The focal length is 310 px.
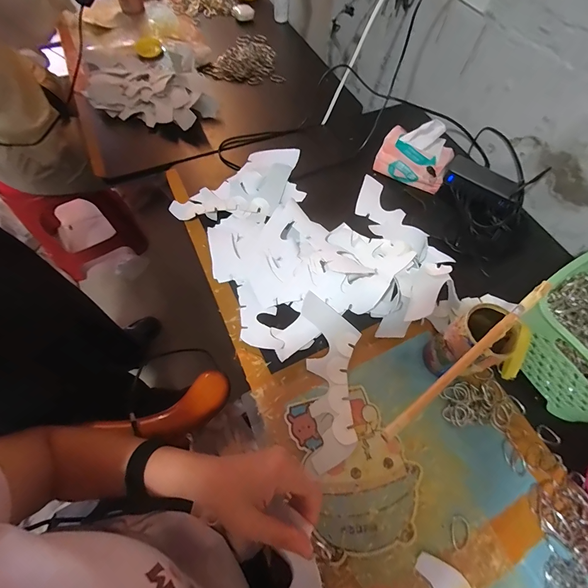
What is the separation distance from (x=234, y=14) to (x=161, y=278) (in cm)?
91.1

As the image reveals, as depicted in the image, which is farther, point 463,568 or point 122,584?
point 463,568

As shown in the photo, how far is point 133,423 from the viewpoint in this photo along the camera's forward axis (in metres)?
0.446

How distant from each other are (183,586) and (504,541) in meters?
0.349

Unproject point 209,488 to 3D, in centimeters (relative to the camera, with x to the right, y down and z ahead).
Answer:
(-7.9, 18.0, 28.7)

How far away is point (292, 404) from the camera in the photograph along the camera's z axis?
0.413 meters

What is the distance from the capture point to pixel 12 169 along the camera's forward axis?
881mm

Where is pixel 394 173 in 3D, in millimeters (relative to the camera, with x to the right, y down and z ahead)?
(195, -233, 602)

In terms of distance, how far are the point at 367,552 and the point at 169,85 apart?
2.896 ft

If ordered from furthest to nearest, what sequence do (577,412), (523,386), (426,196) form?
(426,196), (523,386), (577,412)

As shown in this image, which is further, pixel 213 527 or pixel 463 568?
pixel 213 527

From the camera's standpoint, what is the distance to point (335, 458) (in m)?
0.382

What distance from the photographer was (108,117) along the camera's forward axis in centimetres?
67.2

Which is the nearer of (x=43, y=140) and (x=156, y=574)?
(x=156, y=574)

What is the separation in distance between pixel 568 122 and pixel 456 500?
22.87 inches

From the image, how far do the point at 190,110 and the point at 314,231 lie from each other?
1.246ft

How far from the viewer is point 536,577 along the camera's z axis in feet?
1.124

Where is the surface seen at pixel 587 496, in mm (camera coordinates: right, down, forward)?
(352, 244, 372)

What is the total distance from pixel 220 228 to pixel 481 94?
569 mm

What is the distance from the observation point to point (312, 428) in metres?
0.399

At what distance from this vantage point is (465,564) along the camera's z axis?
34.4 cm

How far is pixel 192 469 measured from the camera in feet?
1.019

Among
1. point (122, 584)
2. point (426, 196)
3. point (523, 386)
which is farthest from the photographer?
point (426, 196)
